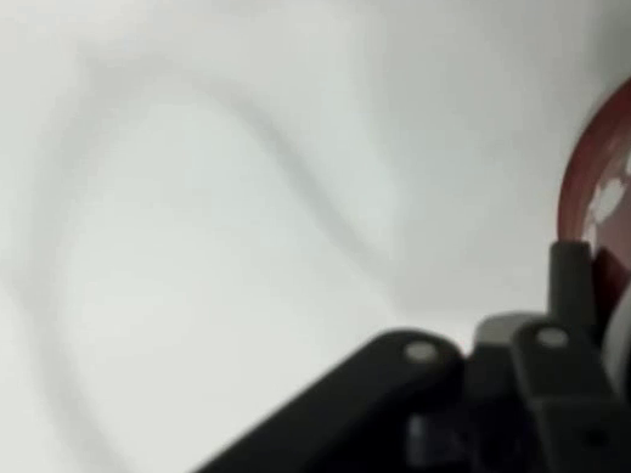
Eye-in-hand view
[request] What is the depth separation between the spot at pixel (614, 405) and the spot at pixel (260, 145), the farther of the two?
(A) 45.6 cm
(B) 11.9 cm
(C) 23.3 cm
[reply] B
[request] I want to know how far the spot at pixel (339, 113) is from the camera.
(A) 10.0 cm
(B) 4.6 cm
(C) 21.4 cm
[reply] C
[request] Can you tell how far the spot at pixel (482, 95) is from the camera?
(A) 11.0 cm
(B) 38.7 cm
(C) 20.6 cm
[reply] C
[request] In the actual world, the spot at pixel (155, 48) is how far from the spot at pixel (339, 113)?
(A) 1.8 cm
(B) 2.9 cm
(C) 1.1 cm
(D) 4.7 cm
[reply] D
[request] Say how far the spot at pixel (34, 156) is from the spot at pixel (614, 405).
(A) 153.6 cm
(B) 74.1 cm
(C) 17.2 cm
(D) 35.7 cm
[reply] C
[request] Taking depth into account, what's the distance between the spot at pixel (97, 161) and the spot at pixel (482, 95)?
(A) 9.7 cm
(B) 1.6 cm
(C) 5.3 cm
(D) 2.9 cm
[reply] A
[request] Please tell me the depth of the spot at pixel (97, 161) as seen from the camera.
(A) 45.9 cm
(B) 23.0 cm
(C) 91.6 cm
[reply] B
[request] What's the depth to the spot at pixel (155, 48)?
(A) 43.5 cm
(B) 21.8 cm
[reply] B
